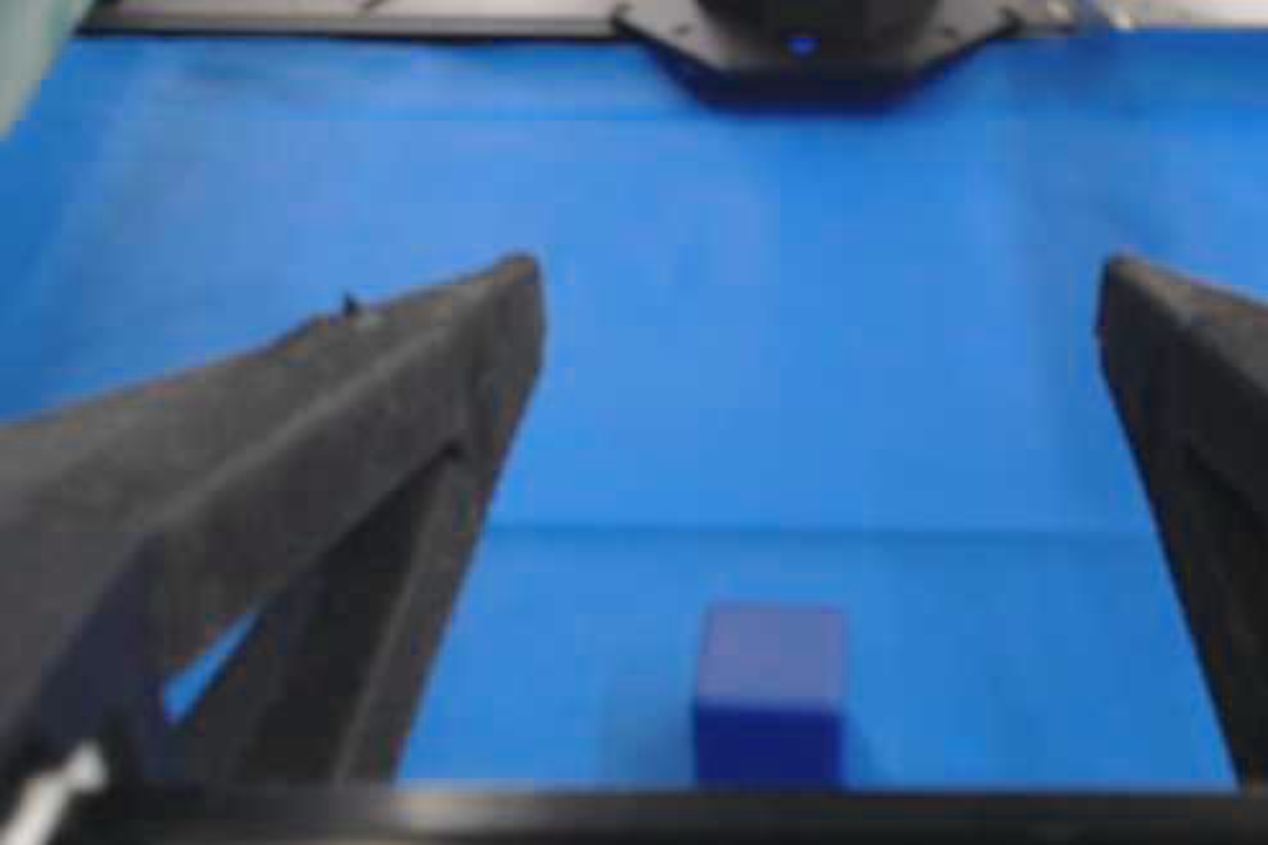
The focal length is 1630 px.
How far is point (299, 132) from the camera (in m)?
0.729
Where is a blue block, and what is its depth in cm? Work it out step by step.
Pixel: (773, 661)
Endpoints: (697, 694), (843, 699)
Size in the image = √((843 - 697)² + (699 - 694)²) = 146 px
Actual size ≈ 3.8 cm
Depth = focal length × actual size / size in the image = 1630 × 3.8 / 146 = 42.4 cm
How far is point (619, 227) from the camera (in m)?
0.673
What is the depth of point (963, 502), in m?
0.549
